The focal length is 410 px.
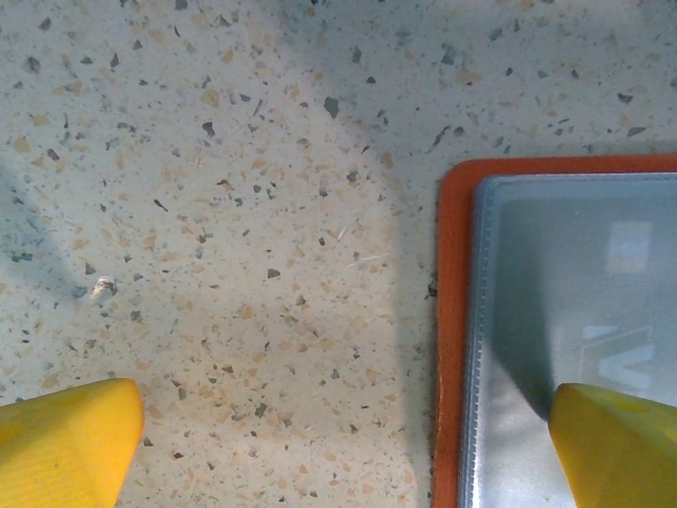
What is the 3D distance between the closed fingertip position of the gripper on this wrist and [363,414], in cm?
1.2

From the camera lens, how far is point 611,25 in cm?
8.6

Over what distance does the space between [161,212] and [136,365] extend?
3.9 centimetres

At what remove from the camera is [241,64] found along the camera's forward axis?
0.294 feet

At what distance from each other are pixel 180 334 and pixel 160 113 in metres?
0.05

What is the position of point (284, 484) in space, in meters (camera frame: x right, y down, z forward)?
(-0.014, 0.060, 0.106)

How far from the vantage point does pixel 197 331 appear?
3.93 inches

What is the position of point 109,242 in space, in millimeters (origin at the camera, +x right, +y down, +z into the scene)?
(-54, -2, 97)

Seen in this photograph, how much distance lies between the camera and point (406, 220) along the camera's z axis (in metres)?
0.09

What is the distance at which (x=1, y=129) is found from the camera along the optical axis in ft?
0.30

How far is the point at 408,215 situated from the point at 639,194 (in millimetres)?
50

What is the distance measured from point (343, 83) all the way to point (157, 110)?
0.04 m

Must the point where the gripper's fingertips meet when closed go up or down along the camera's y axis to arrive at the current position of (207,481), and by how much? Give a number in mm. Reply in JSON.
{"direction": "down", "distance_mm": 25}

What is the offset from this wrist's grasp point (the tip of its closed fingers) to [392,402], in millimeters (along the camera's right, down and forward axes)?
(12, 3, 8)

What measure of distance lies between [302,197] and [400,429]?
62 millimetres

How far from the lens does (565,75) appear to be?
0.09m

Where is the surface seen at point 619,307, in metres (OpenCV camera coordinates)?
(0.065, 0.012, 0.094)

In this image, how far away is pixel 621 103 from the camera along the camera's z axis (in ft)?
0.29

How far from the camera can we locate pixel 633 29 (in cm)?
8.6

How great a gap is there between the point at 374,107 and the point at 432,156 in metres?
0.02

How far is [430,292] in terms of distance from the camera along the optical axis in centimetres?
9.7

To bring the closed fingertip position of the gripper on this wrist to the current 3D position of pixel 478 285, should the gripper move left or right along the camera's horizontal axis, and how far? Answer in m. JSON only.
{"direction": "right", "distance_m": 0.031}
